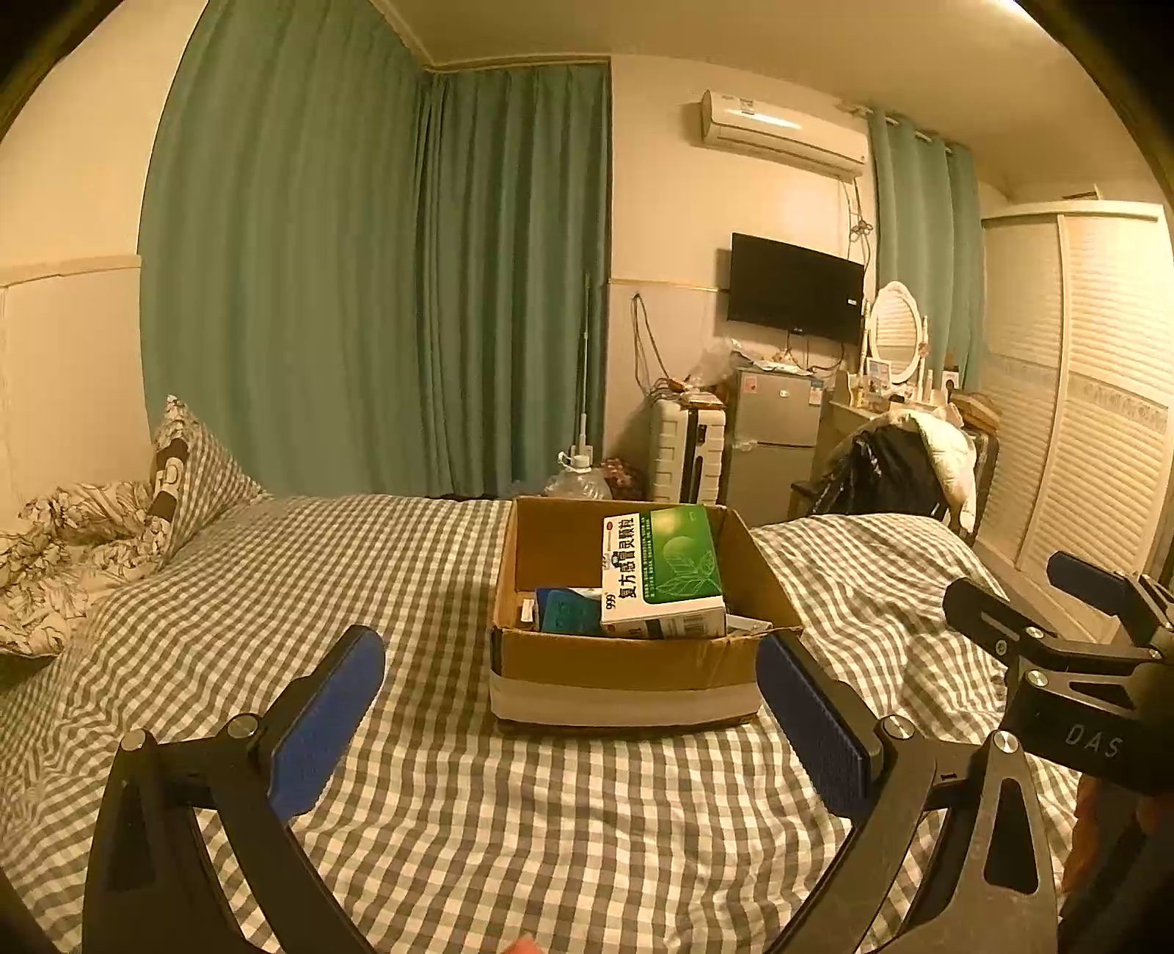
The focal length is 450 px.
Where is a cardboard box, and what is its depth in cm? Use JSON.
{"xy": [662, 581], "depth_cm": 28.0}
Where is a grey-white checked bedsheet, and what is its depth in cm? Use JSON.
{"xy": [450, 833], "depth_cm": 23.8}
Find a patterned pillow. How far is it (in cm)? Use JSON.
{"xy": [202, 481], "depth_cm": 53.7}
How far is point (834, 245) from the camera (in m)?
1.736
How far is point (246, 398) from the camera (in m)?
0.947
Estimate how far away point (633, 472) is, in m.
2.066
